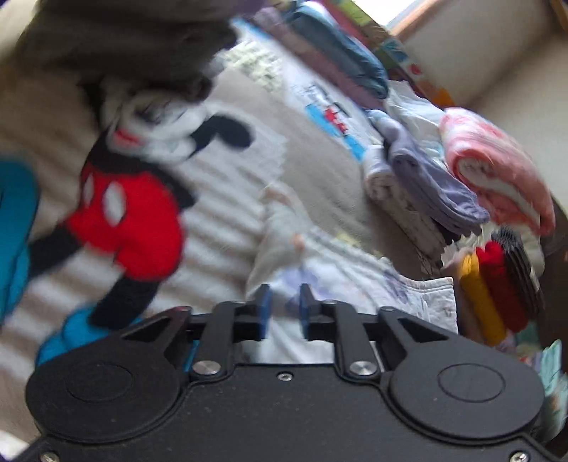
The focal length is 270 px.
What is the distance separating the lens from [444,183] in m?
0.46

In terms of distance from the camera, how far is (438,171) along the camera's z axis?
1.506 ft

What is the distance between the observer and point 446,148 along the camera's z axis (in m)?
0.84

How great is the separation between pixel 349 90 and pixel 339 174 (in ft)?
2.55

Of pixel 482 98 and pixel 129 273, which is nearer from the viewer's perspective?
pixel 129 273

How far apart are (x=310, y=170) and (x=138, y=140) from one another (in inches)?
8.45

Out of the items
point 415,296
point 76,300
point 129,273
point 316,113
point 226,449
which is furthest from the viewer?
point 316,113

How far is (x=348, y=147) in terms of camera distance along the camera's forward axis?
1.665 ft

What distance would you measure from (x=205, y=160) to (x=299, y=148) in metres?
0.17

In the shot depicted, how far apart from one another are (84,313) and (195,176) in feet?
0.45

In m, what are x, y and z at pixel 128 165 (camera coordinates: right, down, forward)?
(-0.115, -0.047, 0.165)

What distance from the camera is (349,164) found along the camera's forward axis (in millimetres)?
450

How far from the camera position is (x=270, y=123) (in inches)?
13.47

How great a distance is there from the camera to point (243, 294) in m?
0.17

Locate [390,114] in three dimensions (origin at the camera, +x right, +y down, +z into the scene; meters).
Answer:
(0.480, -0.525, 1.067)

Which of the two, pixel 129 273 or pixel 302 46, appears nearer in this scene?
pixel 129 273

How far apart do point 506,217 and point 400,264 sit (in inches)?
28.83

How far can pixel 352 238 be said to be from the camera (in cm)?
31.0

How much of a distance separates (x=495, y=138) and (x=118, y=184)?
3.754ft

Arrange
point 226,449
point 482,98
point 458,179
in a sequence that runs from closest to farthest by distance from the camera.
point 226,449 → point 458,179 → point 482,98

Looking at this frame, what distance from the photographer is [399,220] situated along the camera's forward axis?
0.43 metres

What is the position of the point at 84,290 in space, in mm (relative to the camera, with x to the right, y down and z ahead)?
(-105, 32, 105)

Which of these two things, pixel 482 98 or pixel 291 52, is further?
pixel 482 98
